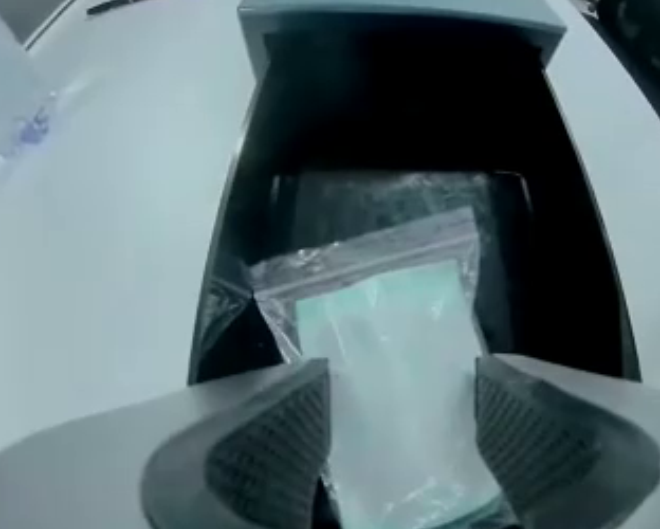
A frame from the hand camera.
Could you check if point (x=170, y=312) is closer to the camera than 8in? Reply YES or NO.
YES.
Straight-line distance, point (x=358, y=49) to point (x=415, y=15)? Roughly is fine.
1in.
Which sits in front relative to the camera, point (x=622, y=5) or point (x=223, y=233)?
Point (x=223, y=233).
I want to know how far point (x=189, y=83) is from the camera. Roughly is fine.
7in.
